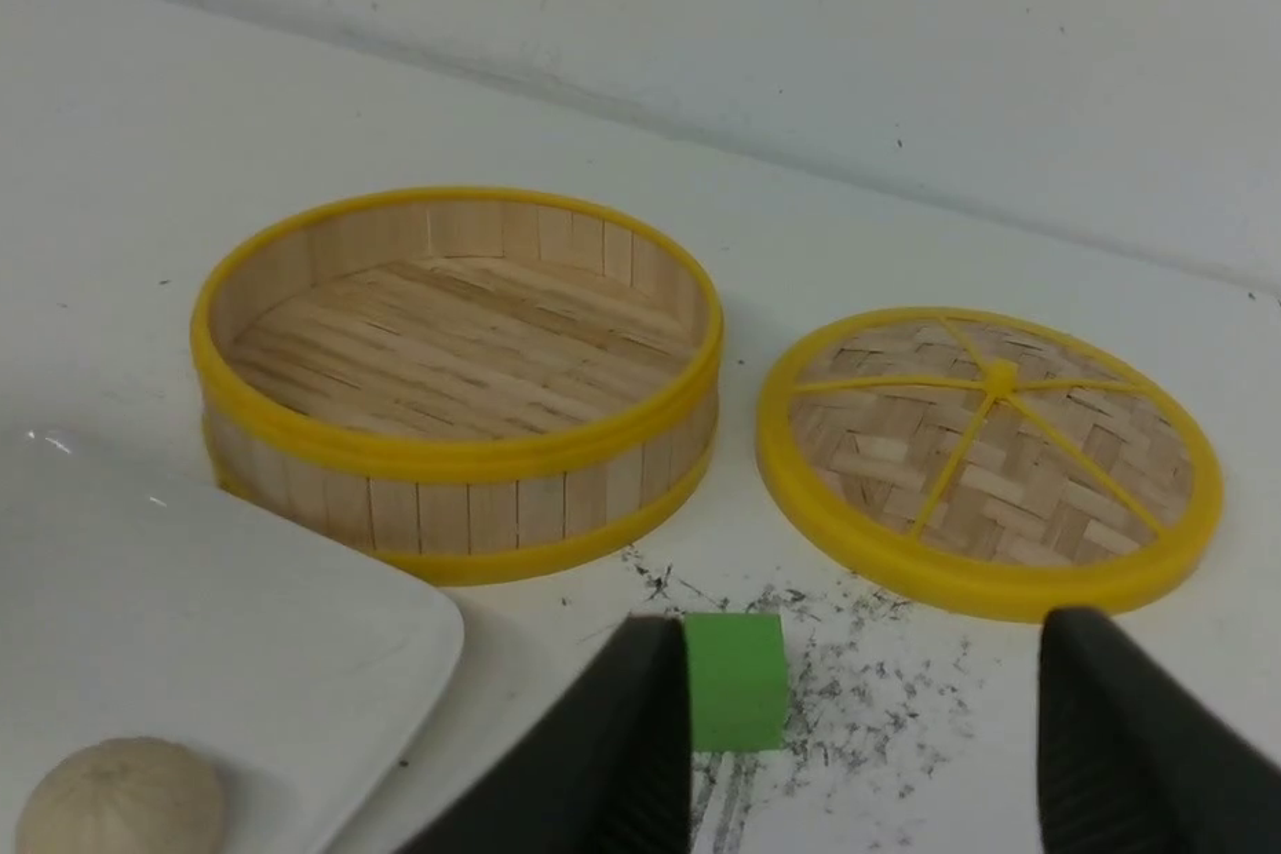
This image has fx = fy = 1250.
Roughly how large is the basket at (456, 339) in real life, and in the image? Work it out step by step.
Real span ≈ 20.1 cm
Opposite edges: (201, 385), (715, 385)
Span in the image = 715 − 201 = 514 px
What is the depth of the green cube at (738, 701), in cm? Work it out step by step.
Real span ≈ 4.8 cm
Opposite edges: (732, 614), (743, 751)
Span in the image = √((743 − 732)² + (751 − 614)²) = 137 px
Depth = focal length × real span / span in the image = 1250 × 4.8 / 137 = 43.8 cm
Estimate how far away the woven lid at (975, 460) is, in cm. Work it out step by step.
Real span ≈ 21.1 cm
Opposite edges: (764, 396), (1209, 533)
Span in the image = √((1209 − 764)² + (533 − 396)²) = 466 px
Depth = focal length × real span / span in the image = 1250 × 21.1 / 466 = 56.6 cm
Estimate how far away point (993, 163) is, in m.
0.802
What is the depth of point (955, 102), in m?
0.791
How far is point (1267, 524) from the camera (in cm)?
58.9
